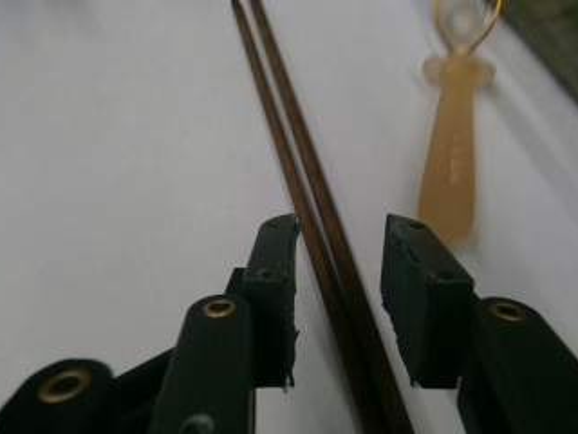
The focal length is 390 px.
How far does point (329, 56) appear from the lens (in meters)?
0.170

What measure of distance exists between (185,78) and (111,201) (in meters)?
0.062

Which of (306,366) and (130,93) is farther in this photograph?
(130,93)

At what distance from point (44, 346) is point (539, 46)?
0.216 meters

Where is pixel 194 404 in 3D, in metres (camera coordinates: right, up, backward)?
(-0.012, -0.024, -0.050)

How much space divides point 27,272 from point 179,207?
0.187ft

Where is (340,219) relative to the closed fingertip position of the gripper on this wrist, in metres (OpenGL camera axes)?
(0.006, 0.006, -0.028)

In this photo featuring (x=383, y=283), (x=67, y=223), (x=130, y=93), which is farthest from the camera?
(x=130, y=93)

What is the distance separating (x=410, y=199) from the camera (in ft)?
0.463

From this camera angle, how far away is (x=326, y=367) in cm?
12.1

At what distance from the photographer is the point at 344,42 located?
0.173 metres

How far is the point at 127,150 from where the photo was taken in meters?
0.158

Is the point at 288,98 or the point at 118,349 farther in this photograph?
the point at 288,98

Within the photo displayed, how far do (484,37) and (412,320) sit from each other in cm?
14.0

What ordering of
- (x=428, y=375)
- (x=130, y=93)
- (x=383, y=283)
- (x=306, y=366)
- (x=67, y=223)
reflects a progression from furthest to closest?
(x=130, y=93) > (x=67, y=223) > (x=306, y=366) > (x=383, y=283) > (x=428, y=375)

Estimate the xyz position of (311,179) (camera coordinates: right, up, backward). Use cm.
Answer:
(0.9, 1.4, -14.6)

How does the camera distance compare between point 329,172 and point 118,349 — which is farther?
point 329,172

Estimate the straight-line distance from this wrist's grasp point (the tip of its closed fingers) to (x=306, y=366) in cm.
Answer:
4.1

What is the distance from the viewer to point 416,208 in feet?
0.458

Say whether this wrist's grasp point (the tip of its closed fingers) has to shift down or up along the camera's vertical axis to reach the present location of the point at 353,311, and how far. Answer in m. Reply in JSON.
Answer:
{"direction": "down", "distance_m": 0.024}

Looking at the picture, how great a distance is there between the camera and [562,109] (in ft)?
0.497

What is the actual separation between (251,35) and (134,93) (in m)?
0.058

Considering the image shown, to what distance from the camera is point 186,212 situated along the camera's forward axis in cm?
14.5

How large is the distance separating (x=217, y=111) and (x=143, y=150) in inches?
1.32

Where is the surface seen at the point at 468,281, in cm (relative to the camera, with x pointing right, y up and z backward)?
(3.2, -1.1, -6.9)

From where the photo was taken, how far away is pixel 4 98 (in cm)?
17.4

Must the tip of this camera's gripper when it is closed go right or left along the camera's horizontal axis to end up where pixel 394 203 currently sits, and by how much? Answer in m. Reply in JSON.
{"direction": "right", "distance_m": 0.026}
